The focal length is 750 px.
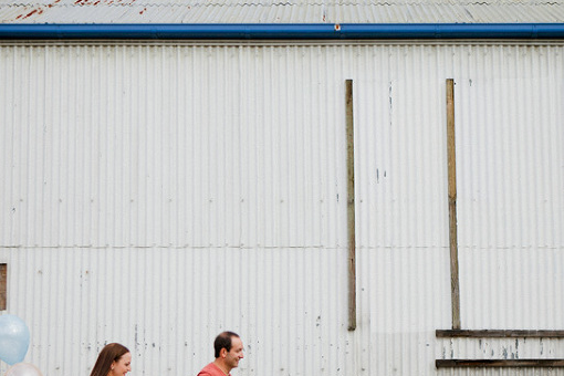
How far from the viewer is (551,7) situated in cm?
939

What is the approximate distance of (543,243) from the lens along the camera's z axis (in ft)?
27.6

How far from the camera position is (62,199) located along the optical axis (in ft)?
28.2

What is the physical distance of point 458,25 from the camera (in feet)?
28.4

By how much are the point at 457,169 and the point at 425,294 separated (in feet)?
4.83

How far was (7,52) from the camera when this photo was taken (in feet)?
29.3

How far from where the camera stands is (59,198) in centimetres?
861

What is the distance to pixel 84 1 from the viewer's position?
980 centimetres

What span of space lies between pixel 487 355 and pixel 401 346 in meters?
0.94

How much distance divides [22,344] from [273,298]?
2720mm

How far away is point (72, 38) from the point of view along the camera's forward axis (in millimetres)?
8862

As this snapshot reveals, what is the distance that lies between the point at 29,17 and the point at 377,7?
4.22 meters

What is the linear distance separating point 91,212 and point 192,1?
3.06 metres

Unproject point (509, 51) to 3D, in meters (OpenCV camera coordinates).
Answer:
(2.64, -1.58, 8.80)

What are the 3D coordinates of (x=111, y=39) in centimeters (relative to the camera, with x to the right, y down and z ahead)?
(-198, -172, 886)

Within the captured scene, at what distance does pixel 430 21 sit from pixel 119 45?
11.9 ft

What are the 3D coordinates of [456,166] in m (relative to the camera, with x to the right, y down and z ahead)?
(1.98, -0.24, 8.58)

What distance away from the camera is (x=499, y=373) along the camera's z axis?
8220 millimetres
